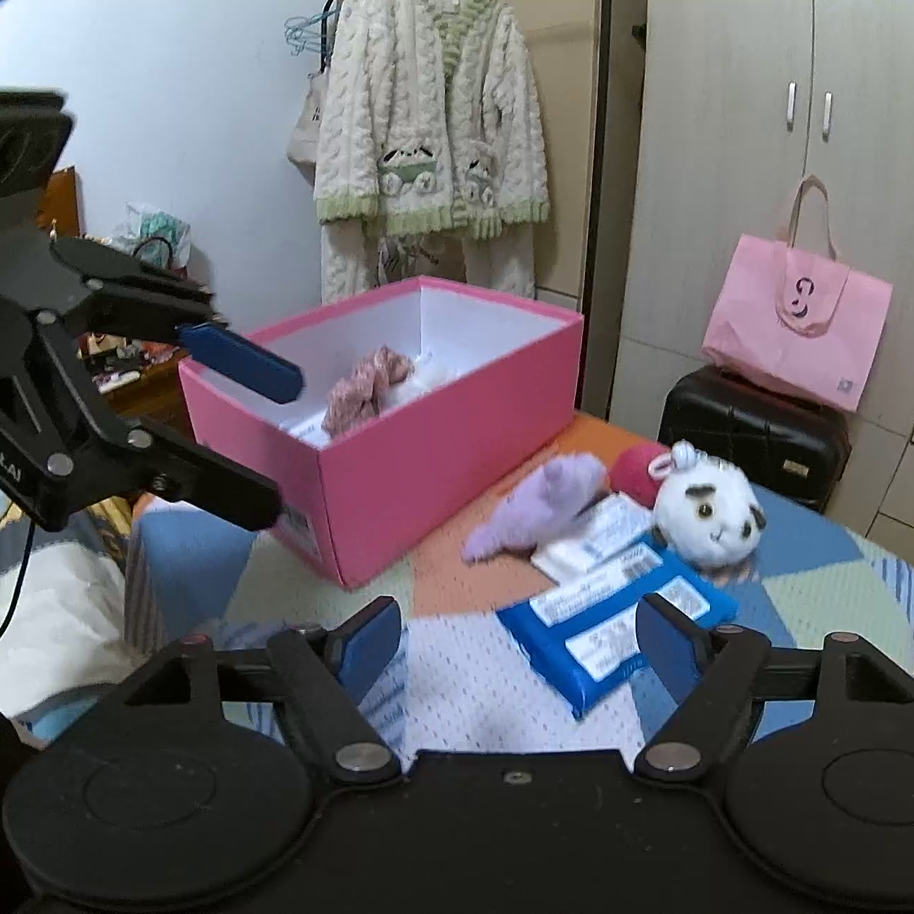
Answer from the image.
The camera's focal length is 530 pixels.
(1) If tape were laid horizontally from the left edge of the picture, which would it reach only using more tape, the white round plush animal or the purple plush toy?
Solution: the white round plush animal
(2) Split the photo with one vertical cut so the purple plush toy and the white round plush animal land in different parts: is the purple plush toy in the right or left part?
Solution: left
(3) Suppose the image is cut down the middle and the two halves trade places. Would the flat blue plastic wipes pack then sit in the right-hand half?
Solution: no
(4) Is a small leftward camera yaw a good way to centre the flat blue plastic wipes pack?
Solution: no
